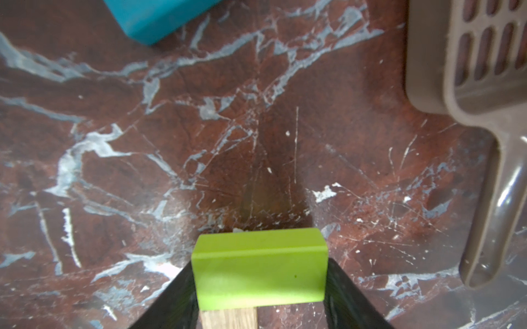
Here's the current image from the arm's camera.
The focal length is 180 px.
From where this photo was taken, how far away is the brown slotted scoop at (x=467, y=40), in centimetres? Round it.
8
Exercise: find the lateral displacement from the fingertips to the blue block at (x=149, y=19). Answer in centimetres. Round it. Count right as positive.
-3
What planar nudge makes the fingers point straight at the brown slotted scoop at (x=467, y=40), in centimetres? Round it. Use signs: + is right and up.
+9, +10
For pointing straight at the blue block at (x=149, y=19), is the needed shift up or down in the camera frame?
up
